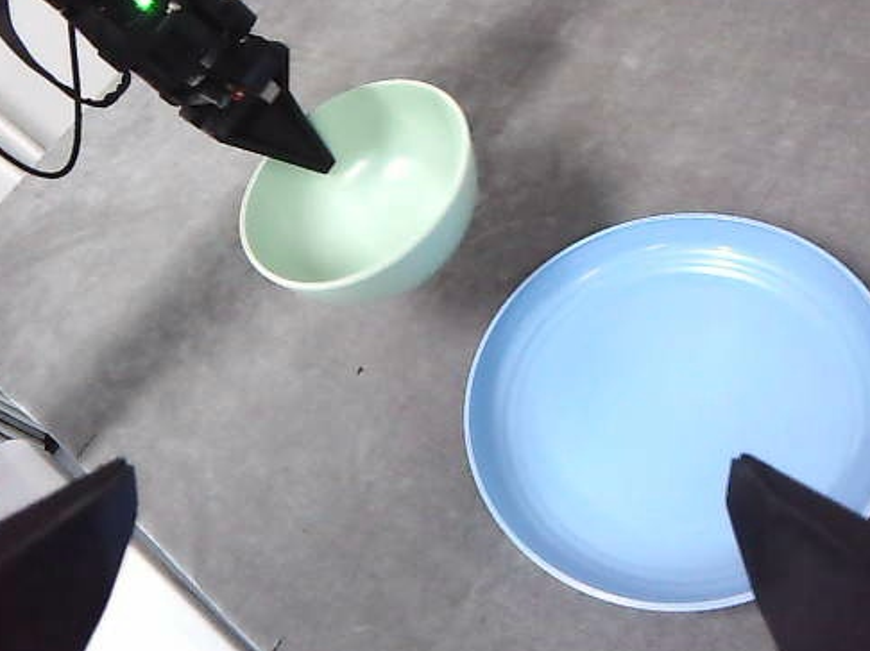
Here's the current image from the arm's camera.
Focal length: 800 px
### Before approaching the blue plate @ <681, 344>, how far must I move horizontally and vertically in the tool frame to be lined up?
right: 12.5 cm; down: 10.1 cm

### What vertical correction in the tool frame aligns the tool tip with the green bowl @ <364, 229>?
down: 6.4 cm

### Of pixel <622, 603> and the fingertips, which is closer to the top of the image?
the fingertips

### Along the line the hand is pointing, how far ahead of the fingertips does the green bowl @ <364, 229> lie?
about 34.1 cm

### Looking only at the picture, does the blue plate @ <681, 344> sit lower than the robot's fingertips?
no

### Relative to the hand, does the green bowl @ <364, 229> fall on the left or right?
left

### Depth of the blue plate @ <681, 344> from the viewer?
about 40.6 cm

